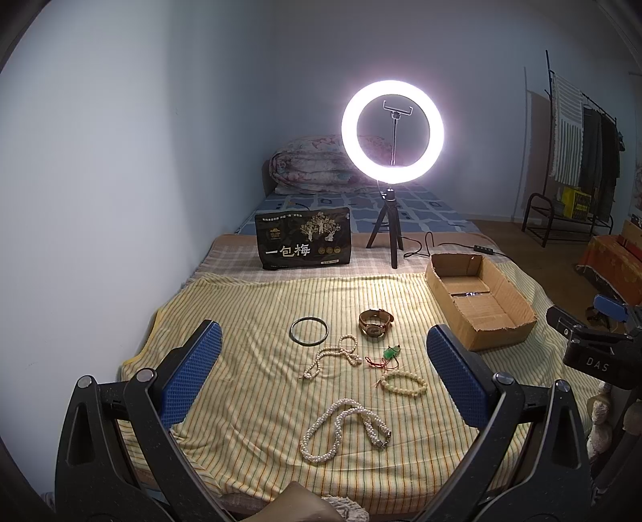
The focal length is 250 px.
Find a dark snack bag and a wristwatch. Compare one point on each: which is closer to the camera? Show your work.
Dark snack bag: pixel (303, 237), depth ~ 61.3 cm
Wristwatch: pixel (375, 321), depth ~ 45.1 cm
Depths: 45.1 < 61.3
Answer: wristwatch
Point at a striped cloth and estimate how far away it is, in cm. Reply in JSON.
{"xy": [248, 305], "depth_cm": 49.4}
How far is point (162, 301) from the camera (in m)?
0.474
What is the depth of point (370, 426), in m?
0.264
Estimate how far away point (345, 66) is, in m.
1.398
